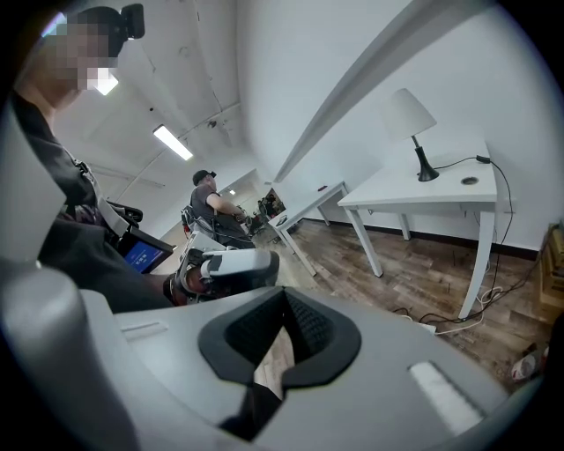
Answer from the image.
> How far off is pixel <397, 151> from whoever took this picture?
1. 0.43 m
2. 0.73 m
2.
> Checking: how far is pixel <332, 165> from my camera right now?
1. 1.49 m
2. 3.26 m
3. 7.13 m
1.
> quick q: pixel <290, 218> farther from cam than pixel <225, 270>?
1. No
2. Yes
2.
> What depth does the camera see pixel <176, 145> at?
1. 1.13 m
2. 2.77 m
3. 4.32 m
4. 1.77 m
4.
